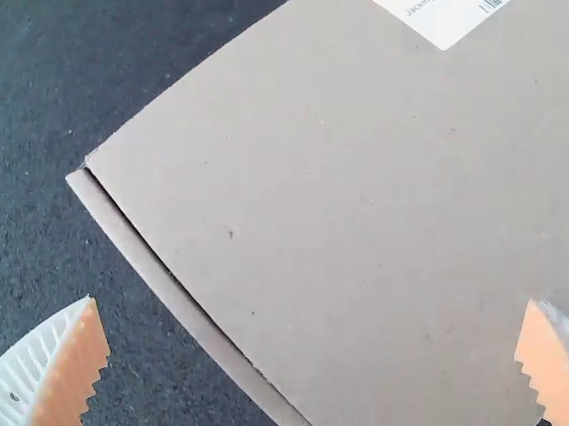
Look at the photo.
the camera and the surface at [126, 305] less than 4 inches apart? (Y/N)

N

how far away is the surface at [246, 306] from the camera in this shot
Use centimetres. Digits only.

12.8

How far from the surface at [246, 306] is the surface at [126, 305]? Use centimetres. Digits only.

10.7

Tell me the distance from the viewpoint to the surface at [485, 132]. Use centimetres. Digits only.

13.8

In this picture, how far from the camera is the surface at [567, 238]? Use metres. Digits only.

0.130

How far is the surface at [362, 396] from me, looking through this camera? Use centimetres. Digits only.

12.2

